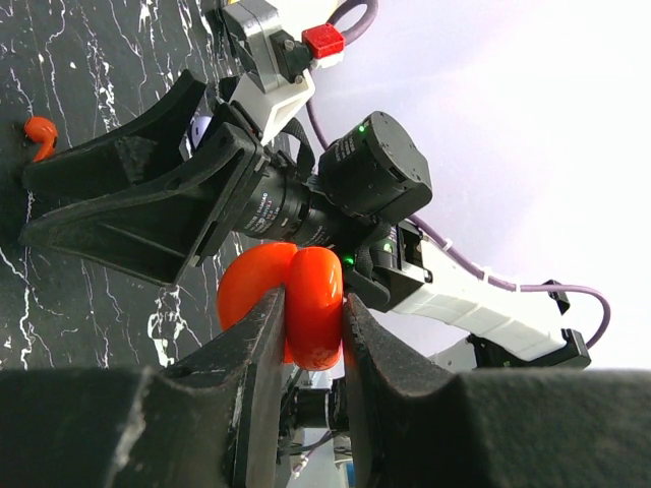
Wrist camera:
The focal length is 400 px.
- Am I right that the spot at (635, 276) is closer to the camera than the spot at (248, 110), or not?
(A) Yes
(B) No
- B
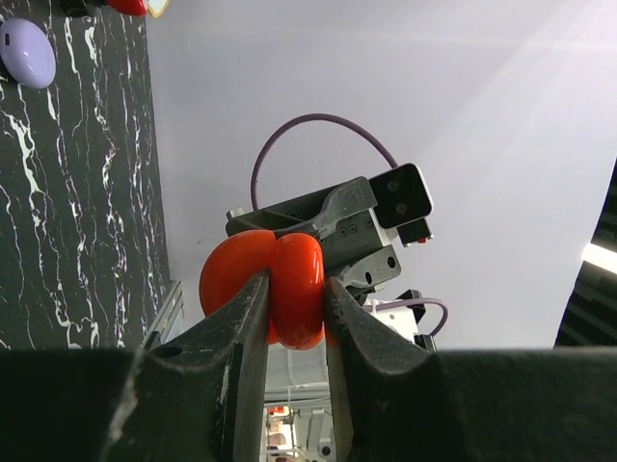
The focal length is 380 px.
- Am I right that the spot at (276, 272) is closer to the camera than the spot at (532, 346), or not?
(A) Yes
(B) No
- A
